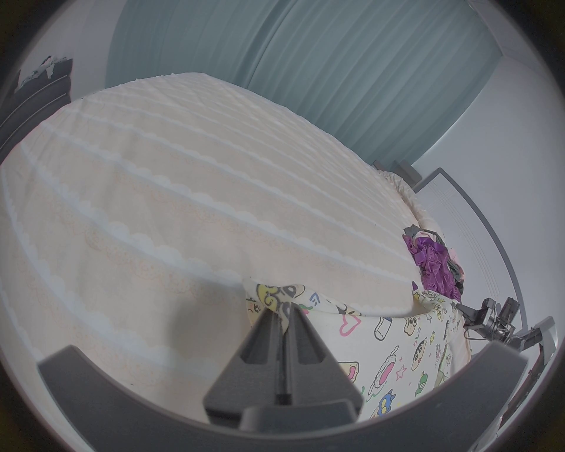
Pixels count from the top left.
| depth reading for the surface at 410,139 | 108.9 cm |
| closest between the surface at 387,240 and the surface at 380,265 | the surface at 380,265 |
| measured distance the surface at 397,256 to the surface at 155,204 | 50.4 cm |
| the surface at 198,328 vs the surface at 155,204 farther | the surface at 155,204 |
| the surface at 367,237 depth value | 31.3 cm |
